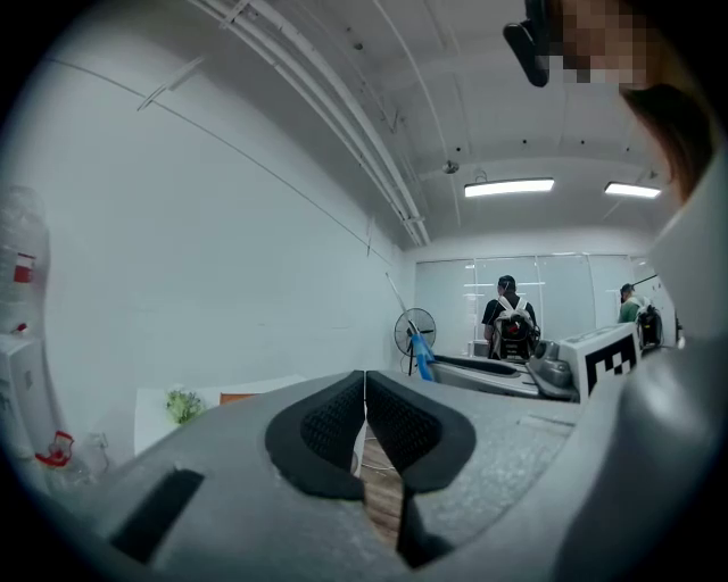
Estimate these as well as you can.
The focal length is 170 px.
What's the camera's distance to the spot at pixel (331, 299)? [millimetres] 1619
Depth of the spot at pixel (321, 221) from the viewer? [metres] 1.523
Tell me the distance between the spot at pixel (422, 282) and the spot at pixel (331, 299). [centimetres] 211.5
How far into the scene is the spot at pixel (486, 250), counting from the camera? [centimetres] 271.3
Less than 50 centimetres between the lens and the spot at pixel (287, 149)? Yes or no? No.
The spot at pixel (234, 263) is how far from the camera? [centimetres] 87.2
